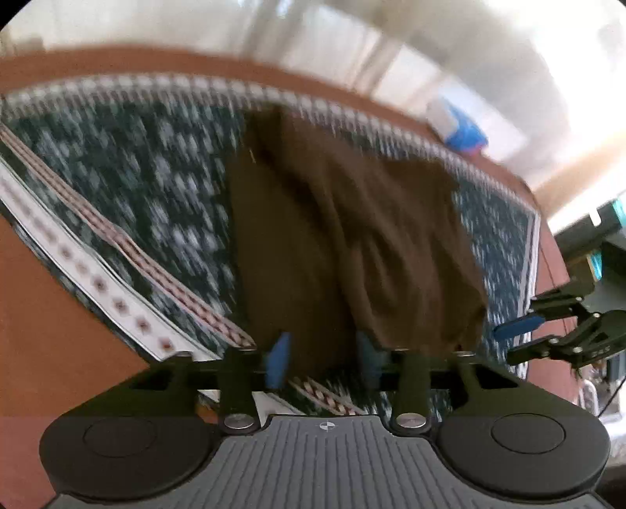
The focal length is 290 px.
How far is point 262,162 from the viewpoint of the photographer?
22.7 centimetres

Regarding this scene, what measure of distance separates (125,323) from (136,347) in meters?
0.017

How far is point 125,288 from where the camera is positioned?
0.158 metres

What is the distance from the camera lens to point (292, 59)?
1.273 feet

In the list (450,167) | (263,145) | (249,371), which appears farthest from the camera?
(450,167)

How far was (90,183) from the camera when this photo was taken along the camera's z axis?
0.169 meters

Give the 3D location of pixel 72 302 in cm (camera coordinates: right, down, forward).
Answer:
(-16.1, 2.5, 13.6)

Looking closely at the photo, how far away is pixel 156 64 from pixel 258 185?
242 mm

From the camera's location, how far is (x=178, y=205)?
0.200 meters

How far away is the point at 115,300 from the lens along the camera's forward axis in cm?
15.2

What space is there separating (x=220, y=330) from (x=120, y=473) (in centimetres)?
14.6

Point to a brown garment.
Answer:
[352, 235]

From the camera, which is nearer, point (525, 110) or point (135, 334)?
point (135, 334)

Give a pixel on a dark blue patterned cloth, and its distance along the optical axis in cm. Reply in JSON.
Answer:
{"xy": [129, 188], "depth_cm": 18.5}

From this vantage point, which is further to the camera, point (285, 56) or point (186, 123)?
point (285, 56)

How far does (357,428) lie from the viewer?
57 millimetres

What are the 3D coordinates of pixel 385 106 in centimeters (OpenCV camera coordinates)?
(11.6, -28.4, 46.8)

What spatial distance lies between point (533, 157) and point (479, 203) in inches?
19.34

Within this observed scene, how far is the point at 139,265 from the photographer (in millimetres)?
168
